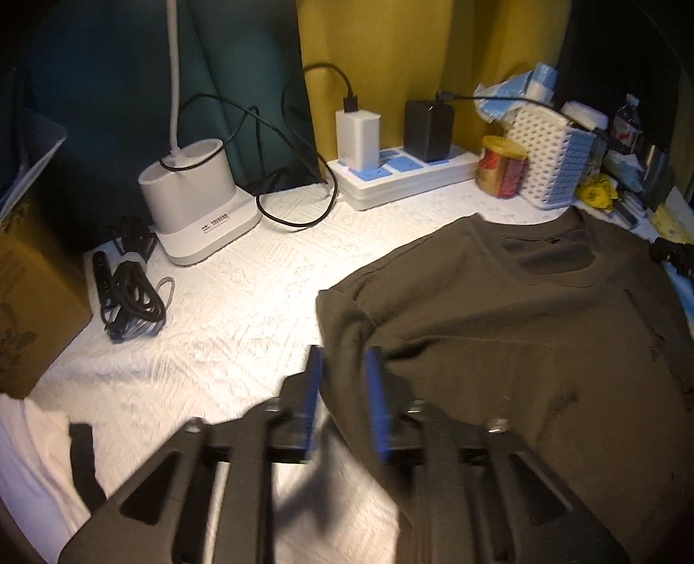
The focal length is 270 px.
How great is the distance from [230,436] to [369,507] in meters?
0.084

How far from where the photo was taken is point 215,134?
207mm

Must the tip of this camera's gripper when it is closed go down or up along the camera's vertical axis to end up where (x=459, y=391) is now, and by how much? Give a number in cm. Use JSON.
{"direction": "down", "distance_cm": 2.5}

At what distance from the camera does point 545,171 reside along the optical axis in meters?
0.220

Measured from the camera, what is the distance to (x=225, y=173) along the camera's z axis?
0.744 ft

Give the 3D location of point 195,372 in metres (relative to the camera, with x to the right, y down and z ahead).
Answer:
(-0.095, 0.054, 0.142)

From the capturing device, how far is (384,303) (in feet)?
0.534

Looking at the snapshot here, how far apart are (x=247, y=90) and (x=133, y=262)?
18.8cm

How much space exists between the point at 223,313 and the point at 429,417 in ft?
0.495

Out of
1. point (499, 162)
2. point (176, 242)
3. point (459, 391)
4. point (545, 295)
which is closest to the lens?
point (459, 391)

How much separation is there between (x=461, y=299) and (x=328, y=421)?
114 millimetres

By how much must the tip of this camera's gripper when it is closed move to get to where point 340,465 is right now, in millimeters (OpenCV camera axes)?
(-2, 56, -19)

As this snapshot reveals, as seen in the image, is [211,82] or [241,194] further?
[241,194]

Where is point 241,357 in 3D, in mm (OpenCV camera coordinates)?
(-64, 44, 151)

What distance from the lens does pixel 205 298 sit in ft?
0.591

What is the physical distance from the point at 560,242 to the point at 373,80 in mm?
247

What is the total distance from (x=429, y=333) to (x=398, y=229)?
10.7 cm

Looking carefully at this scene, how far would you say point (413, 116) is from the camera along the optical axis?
0.773 feet

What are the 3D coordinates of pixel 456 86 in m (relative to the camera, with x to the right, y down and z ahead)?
(0.134, -0.242, 0.233)

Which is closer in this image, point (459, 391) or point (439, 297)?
point (459, 391)

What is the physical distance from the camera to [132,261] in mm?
177

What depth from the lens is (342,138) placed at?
234mm

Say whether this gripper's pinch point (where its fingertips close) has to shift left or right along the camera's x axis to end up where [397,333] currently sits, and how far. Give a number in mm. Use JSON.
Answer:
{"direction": "right", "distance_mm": 31}

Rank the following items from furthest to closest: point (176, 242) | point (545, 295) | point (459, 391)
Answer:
point (176, 242), point (545, 295), point (459, 391)

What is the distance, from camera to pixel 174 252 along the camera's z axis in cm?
19.8

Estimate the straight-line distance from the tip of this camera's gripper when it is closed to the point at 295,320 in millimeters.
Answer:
52

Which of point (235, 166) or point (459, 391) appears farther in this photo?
point (235, 166)
